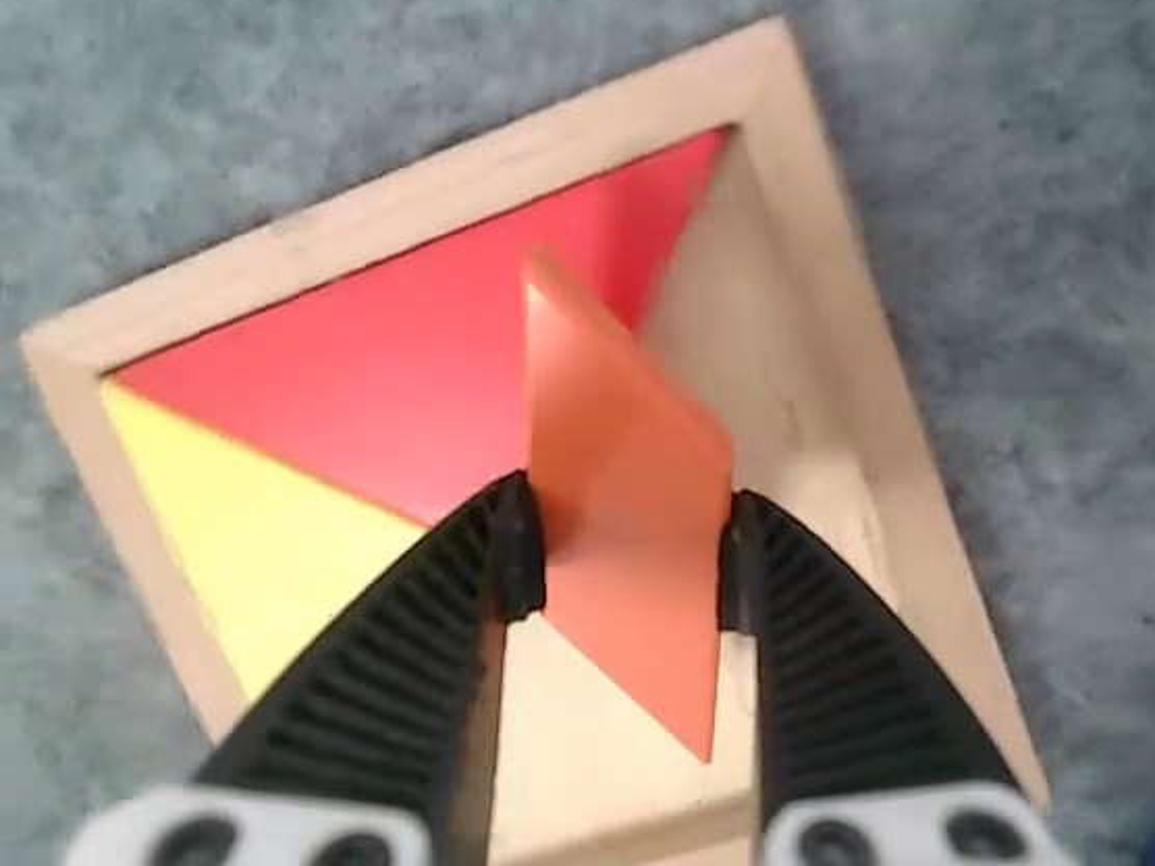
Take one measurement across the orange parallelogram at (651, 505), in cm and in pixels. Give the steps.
Real size ≈ 2.6 cm
Endpoints: (542, 509), (731, 503)
Size in pixels = sqrt((731 - 542)^2 + (509 - 503)^2) = 189 px
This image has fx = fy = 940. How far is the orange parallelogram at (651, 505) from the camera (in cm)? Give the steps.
Distance from the camera = focal length * real size / size in pixels = 940 * 2.6 / 189 = 12.9 cm
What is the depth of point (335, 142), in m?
0.14
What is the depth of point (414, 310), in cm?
14.4
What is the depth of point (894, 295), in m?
0.14
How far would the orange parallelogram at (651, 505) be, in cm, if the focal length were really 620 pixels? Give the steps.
Distance from the camera = focal length * real size / size in pixels = 620 * 2.6 / 189 = 8.5 cm
